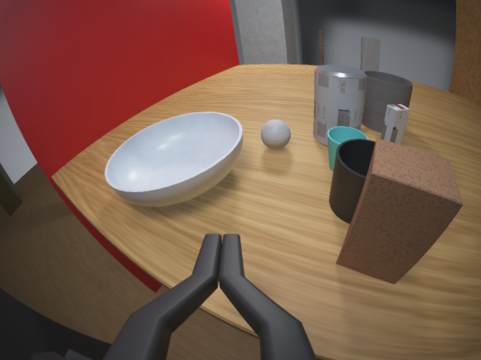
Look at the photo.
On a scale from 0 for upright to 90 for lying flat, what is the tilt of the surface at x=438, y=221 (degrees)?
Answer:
0
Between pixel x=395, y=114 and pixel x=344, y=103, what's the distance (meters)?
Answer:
0.07
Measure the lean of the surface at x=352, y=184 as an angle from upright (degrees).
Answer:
0
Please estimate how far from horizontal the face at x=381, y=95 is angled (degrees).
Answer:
89
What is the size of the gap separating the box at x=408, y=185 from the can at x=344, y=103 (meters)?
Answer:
0.14
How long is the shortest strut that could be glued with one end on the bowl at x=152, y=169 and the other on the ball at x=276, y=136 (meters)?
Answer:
0.03
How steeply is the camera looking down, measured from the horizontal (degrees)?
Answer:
39
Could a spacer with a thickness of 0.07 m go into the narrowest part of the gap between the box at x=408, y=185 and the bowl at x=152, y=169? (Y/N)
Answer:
Y
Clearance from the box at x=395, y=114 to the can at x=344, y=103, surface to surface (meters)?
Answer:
0.03
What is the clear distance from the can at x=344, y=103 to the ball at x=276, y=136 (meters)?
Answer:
0.04
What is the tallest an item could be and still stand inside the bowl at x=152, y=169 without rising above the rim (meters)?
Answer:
0.05
